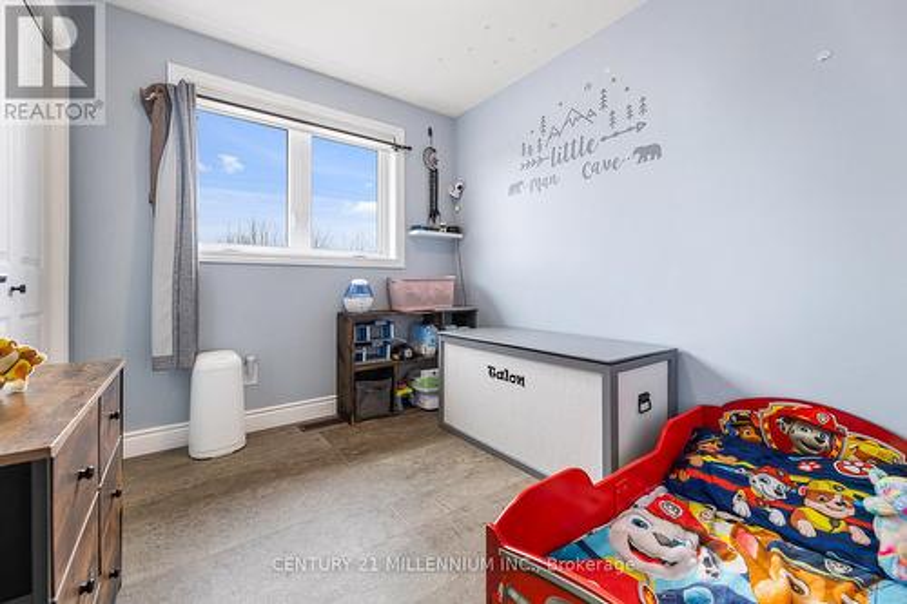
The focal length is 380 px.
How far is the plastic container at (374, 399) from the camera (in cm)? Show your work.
Edge pixels: (374, 379), (374, 417)
True size: about 28.0 cm
Size in pixels = 417 - 379 = 38 px
Depth = focal length * true size / size in pixels = 380 * 28.0 / 38 = 280.0 cm
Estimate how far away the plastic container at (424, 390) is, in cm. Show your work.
Edge pixels: (425, 370), (425, 411)
True size: about 31.9 cm
Size in pixels = 411 - 370 = 41 px
Depth = focal length * true size / size in pixels = 380 * 31.9 / 41 = 295.7 cm
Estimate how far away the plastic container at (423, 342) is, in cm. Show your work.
Edge pixels: (424, 322), (424, 357)
True size: about 28.7 cm
Size in pixels = 357 - 322 = 35 px
Depth = focal length * true size / size in pixels = 380 * 28.7 / 35 = 311.6 cm
